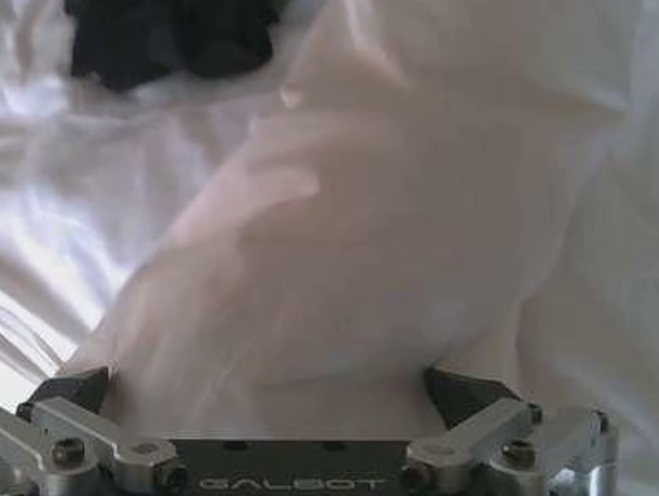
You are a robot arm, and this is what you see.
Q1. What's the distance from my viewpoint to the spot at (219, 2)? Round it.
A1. 20 in

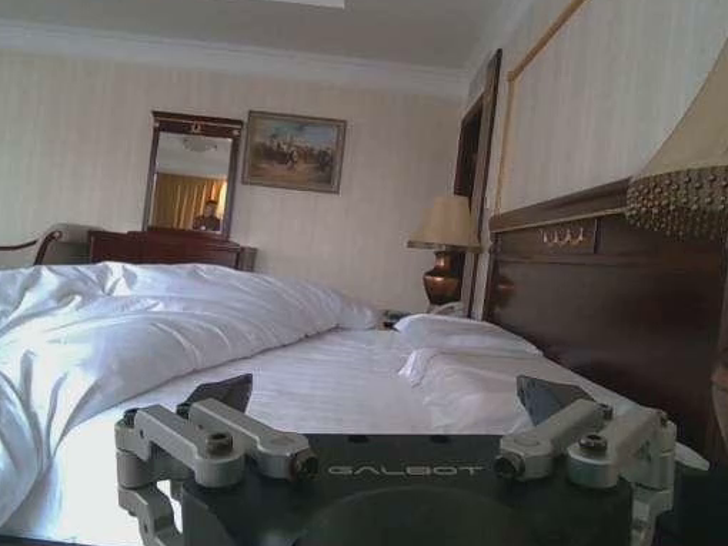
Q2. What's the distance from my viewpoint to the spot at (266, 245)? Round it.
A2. 179 in

